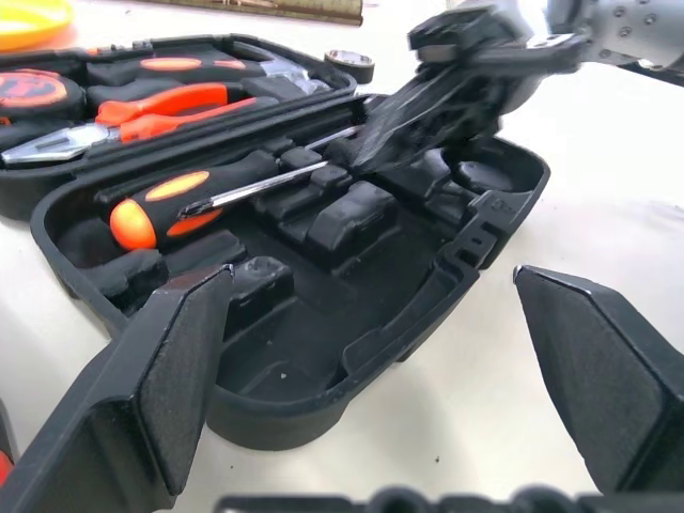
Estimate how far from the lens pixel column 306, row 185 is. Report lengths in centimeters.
21.0 cm
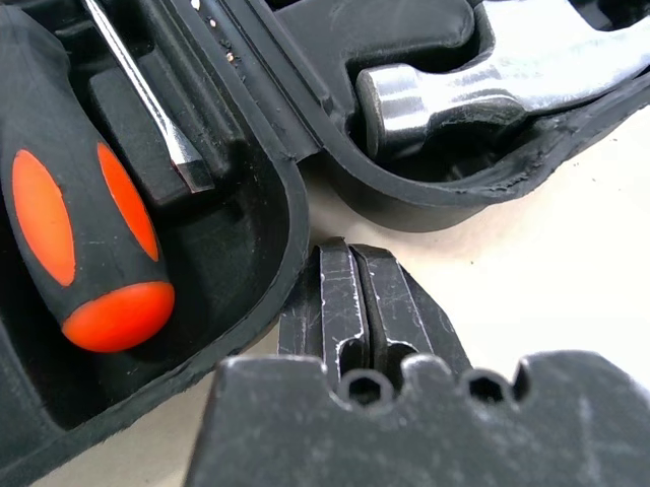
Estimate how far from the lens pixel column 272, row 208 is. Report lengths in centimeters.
8.9 cm
